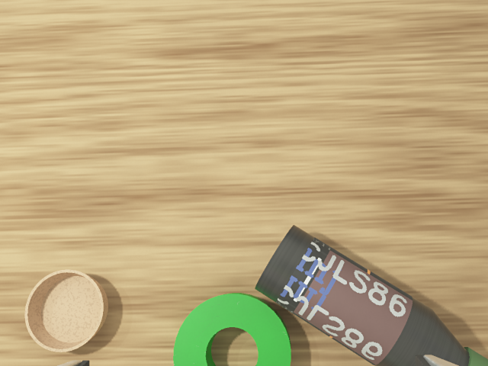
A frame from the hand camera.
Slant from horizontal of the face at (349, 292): 12°
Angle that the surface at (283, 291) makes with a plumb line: 50°
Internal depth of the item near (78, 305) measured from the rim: 1.2 centimetres
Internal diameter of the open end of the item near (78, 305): 4.7 centimetres
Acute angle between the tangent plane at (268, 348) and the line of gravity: 90°
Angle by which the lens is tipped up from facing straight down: 13°
